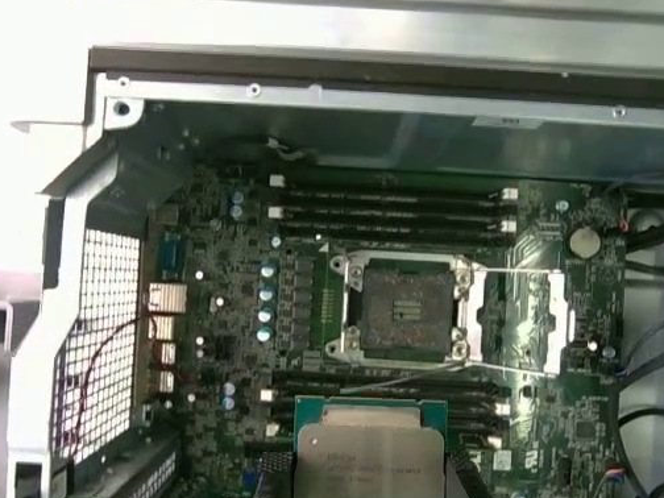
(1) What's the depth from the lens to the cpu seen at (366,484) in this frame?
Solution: 147 millimetres
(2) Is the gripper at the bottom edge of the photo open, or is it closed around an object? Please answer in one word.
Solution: Closed
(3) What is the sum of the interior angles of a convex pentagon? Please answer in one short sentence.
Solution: The interior angles of a convex pentagon sum to 540 degrees.
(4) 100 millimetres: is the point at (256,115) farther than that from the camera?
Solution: yes
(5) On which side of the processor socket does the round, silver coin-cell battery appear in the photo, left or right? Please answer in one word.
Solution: Right
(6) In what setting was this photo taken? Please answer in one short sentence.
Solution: The photo shows the inside of an open computer case with a green circuit board.
